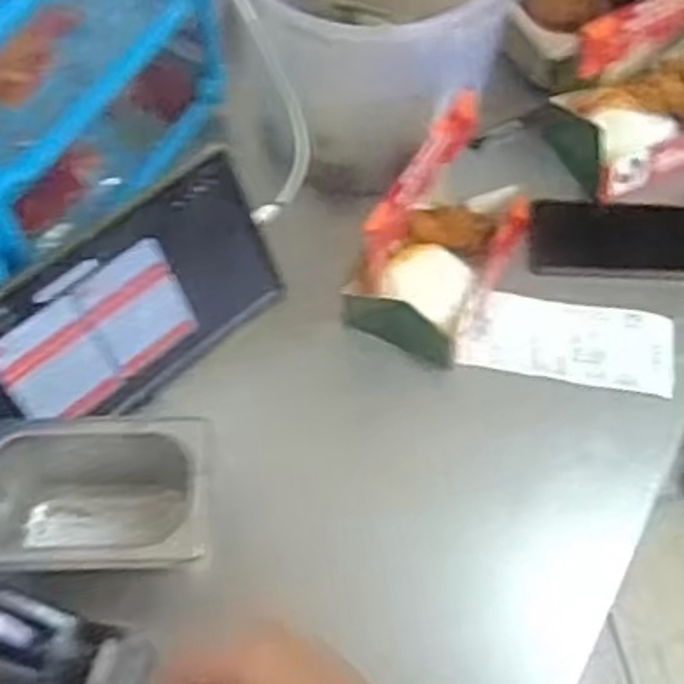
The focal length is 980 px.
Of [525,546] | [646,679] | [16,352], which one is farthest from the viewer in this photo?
[646,679]

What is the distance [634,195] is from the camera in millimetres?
919

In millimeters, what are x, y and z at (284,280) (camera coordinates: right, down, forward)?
(-51, -54, 863)

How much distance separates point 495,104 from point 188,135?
1.055 feet

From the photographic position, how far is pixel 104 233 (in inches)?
29.84

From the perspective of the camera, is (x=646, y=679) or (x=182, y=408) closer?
(x=182, y=408)

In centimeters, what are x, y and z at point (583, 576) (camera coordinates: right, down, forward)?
(20.0, 19.4, 81.3)

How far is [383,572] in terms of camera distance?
858 mm

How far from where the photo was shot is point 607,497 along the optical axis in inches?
31.85

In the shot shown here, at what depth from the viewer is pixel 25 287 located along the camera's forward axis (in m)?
0.73

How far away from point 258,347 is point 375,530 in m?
0.19

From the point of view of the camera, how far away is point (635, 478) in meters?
0.81

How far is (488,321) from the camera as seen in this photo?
87.8cm

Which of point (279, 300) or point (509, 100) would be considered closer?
point (279, 300)

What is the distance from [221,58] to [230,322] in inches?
9.91

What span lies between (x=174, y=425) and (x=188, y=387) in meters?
0.13

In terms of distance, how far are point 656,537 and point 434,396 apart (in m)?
0.89

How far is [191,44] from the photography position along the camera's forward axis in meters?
0.92

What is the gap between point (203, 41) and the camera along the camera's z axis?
35.37 inches

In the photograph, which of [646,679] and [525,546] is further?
[646,679]

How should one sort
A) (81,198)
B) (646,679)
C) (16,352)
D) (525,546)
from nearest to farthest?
(16,352)
(525,546)
(81,198)
(646,679)

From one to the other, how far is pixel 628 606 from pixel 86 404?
106.8cm

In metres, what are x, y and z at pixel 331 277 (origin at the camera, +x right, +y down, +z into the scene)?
(-0.009, -0.057, 0.863)
